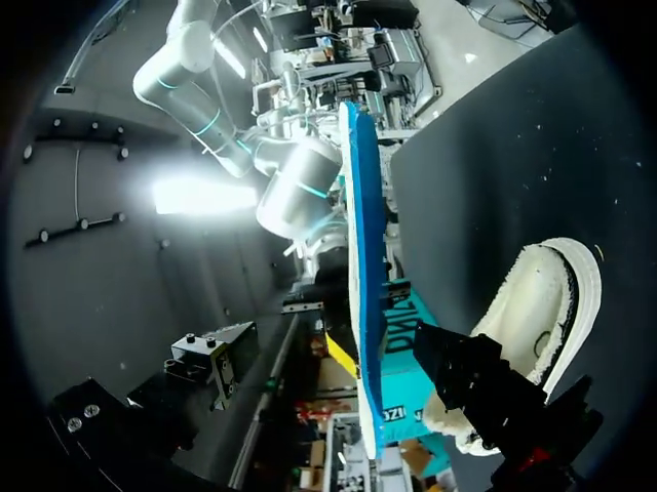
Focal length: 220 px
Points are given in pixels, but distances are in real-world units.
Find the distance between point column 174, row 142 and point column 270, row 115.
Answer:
Best guess: 5.7 feet.
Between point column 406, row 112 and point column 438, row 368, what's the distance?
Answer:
About 8.2 feet apart.
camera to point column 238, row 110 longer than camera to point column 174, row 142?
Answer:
yes
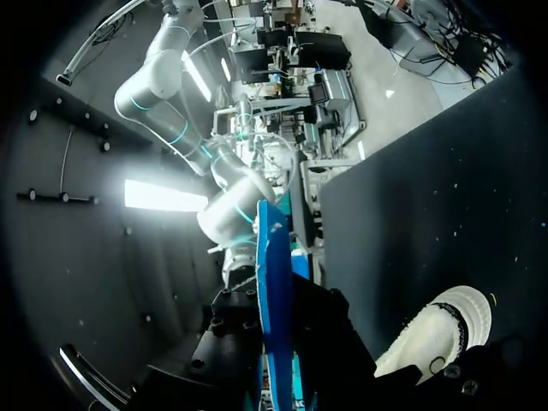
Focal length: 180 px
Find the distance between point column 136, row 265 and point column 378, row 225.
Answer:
Best guess: 9.2 feet.
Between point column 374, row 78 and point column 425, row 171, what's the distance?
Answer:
About 5.1 feet apart.
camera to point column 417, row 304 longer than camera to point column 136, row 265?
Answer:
no
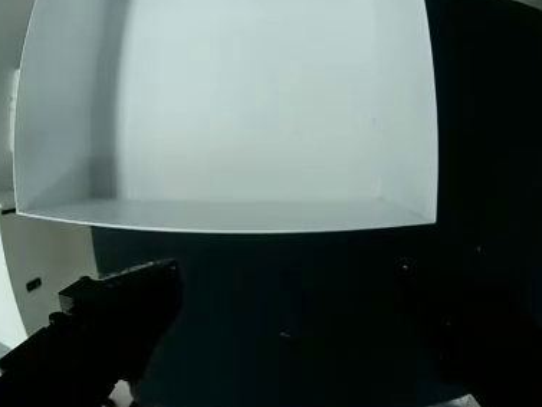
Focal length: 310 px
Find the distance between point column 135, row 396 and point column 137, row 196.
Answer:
Best guess: 1.2 feet.
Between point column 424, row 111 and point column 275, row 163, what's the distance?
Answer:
About 0.6 feet apart.
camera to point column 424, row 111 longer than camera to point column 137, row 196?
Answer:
no
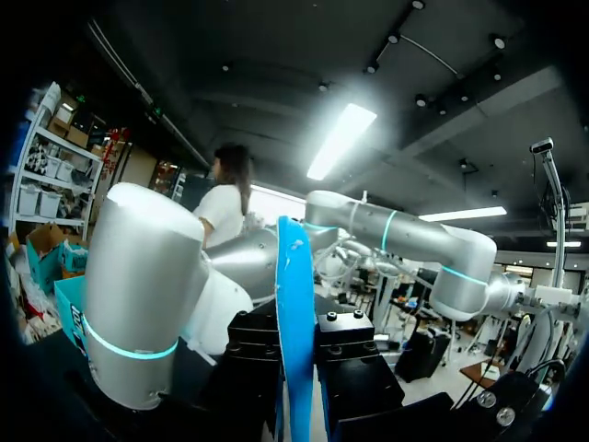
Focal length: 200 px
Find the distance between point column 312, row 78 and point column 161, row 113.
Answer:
Best guess: 8.2 feet.
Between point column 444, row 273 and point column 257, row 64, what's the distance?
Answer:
About 8.1 feet apart.
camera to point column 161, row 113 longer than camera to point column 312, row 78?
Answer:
yes
